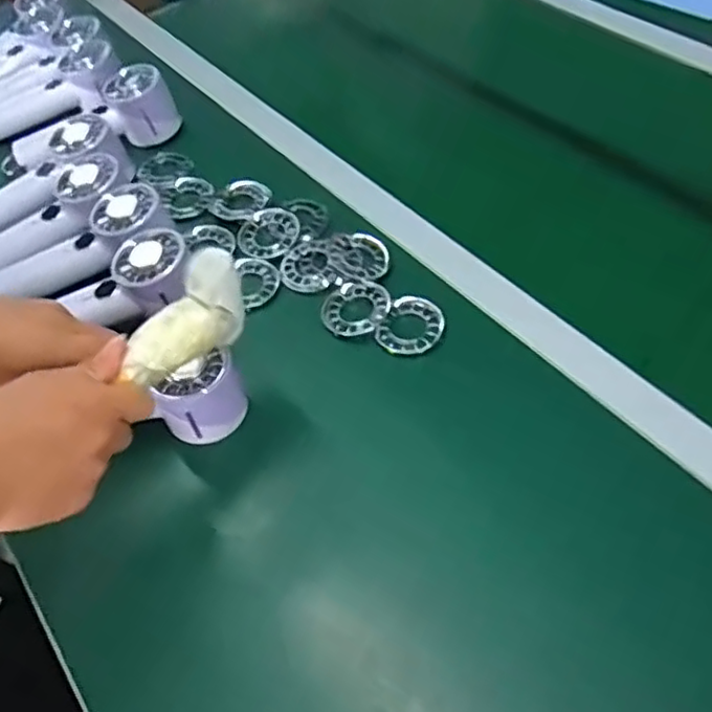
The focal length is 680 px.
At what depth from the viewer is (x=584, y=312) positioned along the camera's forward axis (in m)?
1.097

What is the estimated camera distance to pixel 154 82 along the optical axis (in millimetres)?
715

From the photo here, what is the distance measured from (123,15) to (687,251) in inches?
35.96

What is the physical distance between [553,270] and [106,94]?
2.377 feet

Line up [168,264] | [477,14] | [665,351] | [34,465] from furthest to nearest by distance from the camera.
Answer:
[477,14] > [665,351] > [168,264] > [34,465]

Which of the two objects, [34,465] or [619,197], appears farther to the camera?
[619,197]

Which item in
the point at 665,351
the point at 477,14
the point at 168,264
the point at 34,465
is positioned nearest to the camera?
the point at 34,465

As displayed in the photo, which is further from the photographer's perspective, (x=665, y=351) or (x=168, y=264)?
(x=665, y=351)

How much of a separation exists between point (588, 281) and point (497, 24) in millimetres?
484

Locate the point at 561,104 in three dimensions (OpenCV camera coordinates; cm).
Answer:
(34.6, -42.3, 113.7)

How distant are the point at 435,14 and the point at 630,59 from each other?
378mm

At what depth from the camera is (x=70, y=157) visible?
26.10 inches

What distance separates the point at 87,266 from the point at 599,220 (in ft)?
2.589

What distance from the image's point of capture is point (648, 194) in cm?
105.4

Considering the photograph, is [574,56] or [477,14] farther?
[477,14]

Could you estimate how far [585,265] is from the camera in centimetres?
108.7

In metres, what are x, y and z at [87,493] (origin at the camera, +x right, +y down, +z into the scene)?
(-0.154, 0.079, 0.387)

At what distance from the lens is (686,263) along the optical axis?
3.367 feet

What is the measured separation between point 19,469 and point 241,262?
305 millimetres

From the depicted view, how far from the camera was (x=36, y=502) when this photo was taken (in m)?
0.368

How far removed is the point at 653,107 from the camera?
102.9cm

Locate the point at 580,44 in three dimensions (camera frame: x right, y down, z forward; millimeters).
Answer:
(355, -493, 1071)

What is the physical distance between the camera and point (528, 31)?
1.138 metres
